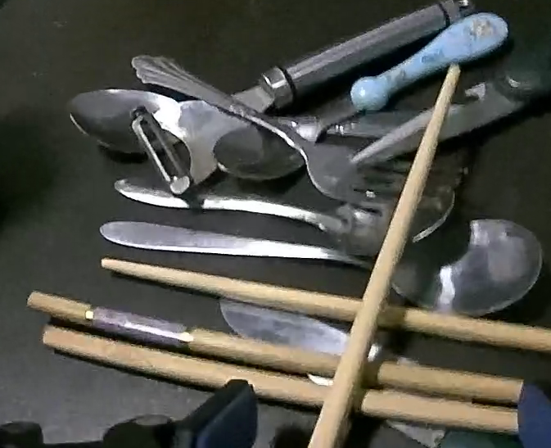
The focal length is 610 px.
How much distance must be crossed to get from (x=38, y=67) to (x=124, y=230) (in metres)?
0.165

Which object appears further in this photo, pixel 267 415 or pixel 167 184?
pixel 167 184

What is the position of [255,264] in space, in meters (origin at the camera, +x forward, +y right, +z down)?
(0.225, -0.007, 0.015)

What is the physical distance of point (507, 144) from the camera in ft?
0.792

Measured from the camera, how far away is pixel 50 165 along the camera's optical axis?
28.8 centimetres

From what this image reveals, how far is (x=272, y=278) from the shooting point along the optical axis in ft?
0.723

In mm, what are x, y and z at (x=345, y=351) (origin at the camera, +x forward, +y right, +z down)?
(181, 21, 39)

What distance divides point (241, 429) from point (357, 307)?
0.272 feet

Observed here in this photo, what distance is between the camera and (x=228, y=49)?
31.8 cm

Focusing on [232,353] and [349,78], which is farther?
[349,78]

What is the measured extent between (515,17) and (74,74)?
24.9cm

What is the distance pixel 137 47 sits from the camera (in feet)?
1.112

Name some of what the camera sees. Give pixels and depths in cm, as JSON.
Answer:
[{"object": "peeler", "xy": [166, 160], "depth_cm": 26.1}, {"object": "fork", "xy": [346, 177], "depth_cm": 23.8}, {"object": "blue-handled utensil", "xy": [438, 58], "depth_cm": 26.8}]

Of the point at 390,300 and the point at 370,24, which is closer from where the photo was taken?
the point at 390,300

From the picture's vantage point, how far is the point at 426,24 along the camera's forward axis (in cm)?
28.1

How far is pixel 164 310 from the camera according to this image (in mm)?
221

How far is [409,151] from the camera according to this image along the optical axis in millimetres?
238

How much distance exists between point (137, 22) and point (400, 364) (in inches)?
10.69
